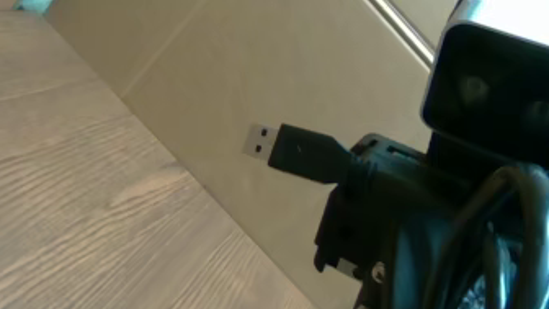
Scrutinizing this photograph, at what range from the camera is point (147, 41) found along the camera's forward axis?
37.11 inches

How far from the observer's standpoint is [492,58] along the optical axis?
0.468 ft

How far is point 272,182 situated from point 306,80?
7.38 inches

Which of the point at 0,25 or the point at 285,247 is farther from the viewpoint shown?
the point at 285,247

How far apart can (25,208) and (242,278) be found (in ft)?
1.25

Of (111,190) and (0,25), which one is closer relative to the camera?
(111,190)

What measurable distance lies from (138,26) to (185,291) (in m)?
0.48

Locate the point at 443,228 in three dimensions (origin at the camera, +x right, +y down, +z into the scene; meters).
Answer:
(0.051, 0.023, 0.165)

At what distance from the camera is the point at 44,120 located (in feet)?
2.52

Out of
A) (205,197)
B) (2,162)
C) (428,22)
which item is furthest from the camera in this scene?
(205,197)

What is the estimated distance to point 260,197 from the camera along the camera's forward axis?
3.151 feet

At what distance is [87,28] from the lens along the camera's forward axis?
0.96 m

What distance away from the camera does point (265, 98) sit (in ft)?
3.00

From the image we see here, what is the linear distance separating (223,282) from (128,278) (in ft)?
0.64

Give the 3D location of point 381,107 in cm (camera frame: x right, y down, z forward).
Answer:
(16.8, -7.4, 87.1)

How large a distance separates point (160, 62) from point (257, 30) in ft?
0.61

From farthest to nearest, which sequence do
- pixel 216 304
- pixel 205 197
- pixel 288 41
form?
pixel 205 197 > pixel 288 41 > pixel 216 304

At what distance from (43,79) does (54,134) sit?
128mm

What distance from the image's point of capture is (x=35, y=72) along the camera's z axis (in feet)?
2.72

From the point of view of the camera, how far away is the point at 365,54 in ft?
2.81

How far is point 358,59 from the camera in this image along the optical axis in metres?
0.86

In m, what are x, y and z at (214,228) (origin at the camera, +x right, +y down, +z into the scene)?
(-0.105, 0.128, 0.912)
